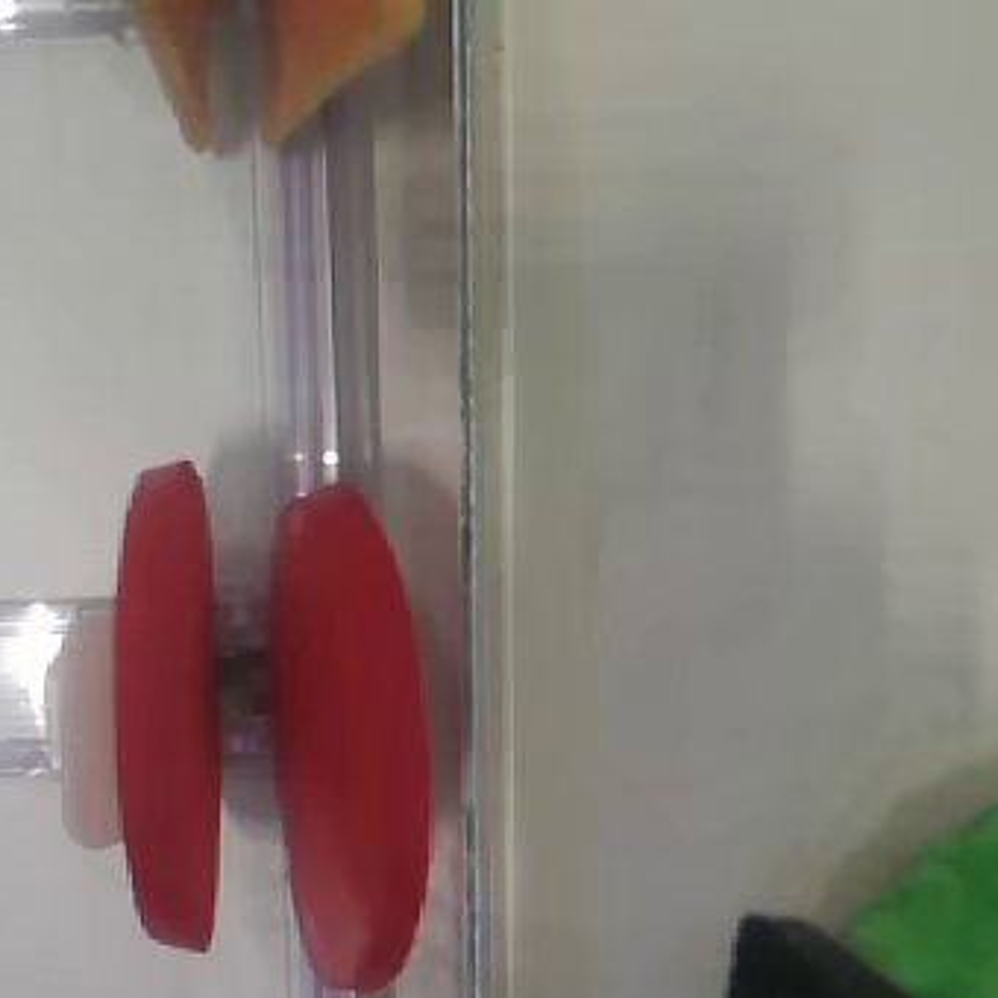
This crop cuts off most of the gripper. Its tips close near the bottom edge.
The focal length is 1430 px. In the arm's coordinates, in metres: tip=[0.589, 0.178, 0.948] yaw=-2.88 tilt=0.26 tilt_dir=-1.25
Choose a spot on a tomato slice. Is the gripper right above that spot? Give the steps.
Tomato slice: at (347, 658)
Spot straight below the gripper: (331, 760)
Gap right in the image ≈ 0.003 m
Gap up in the image ≈ 0.014 m
Image right, in the arm's axes = (cos(yaw), sin(yaw)) = (cos(-2.88), sin(-2.88)) = (-0.966, -0.259)
Image up, in the arm's axes = (-sin(yaw), cos(yaw)) = (0.259, -0.966)
Move = gap right * image right + gap up * image up = 0.003 * (-0.966, -0.259) + 0.014 * (0.259, -0.966) = (0.001, -0.014) m
Target = tip + move = (0.589, 0.178) + (0.001, -0.014) = (0.590, 0.164) m
Distance to move = sqrt(0.001^2 + (-0.014)^2) = 0.014 m
Lined up (within 0.02 m)? 0.014 < 0.02, so yes
